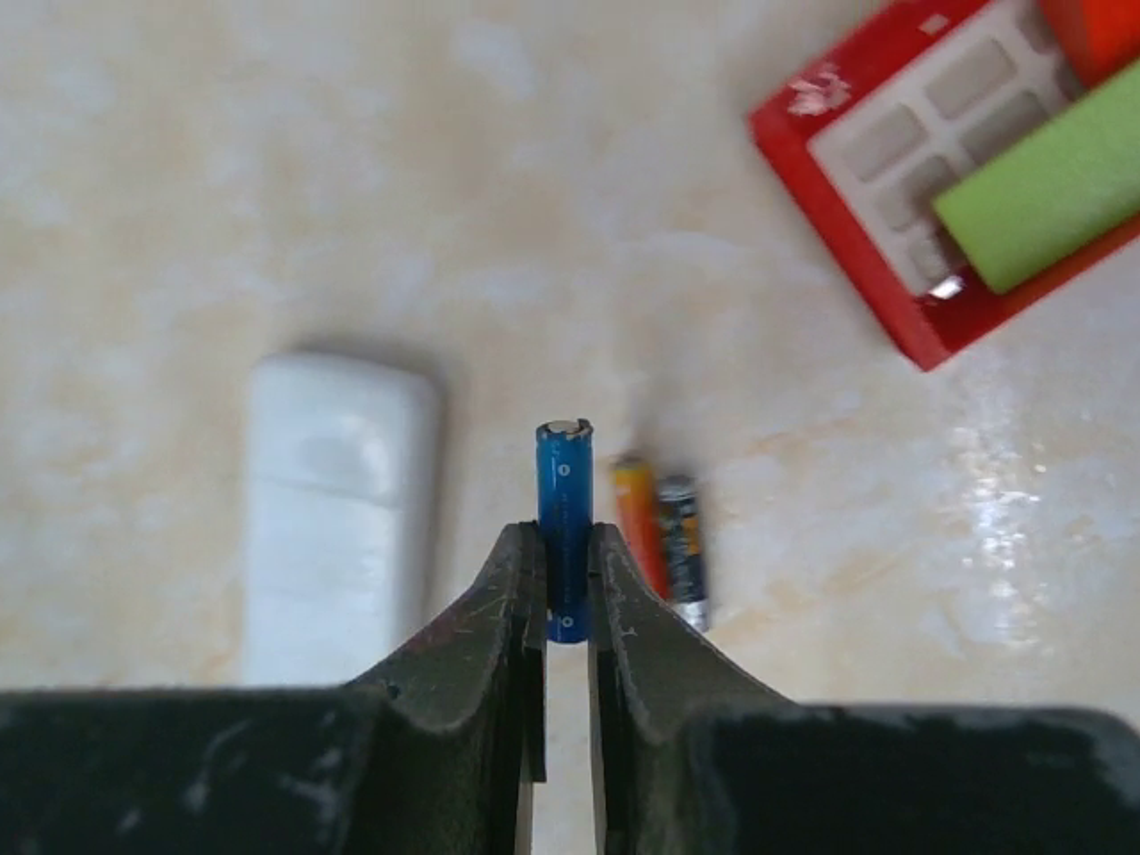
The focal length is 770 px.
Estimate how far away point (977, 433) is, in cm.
18.8
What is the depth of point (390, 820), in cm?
3.6
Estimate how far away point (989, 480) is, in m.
0.190
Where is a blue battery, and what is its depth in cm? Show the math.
Position in the image: (563, 437)
Edges: (564, 421), (564, 642)
Size in pixels = 642 - 421 = 221 px
True size: about 3.8 cm
Distance = focal length * true size / size in pixels = 770 * 3.8 / 221 = 13.2 cm
